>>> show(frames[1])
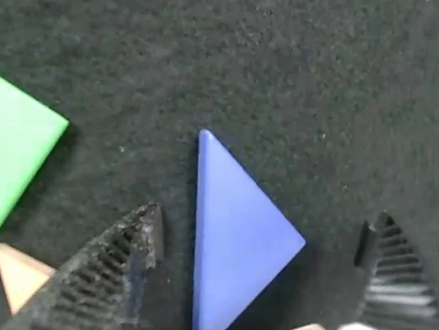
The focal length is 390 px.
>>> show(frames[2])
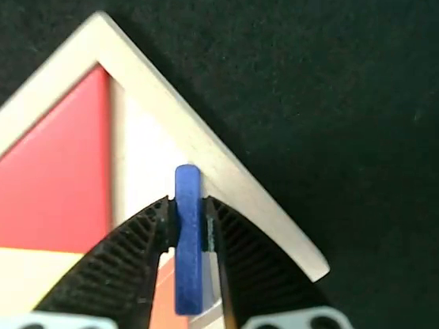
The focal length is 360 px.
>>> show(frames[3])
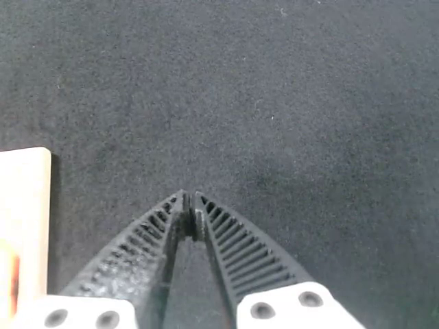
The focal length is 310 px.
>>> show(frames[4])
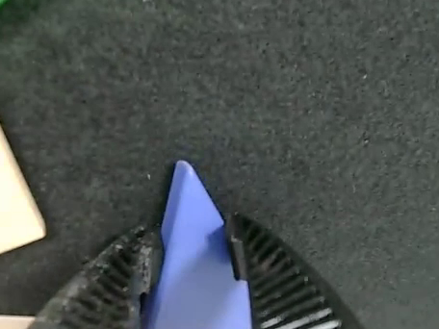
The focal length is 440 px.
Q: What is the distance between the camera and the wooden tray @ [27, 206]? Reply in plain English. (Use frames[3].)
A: Depth: 18.4 centimetres.
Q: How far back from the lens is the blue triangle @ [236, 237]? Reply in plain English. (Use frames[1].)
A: Looks like 11.9 centimetres.
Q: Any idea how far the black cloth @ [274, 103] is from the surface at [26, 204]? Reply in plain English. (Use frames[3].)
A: It comes to 16.3 centimetres.
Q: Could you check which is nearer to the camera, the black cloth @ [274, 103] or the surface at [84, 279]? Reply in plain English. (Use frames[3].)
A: the surface at [84, 279]
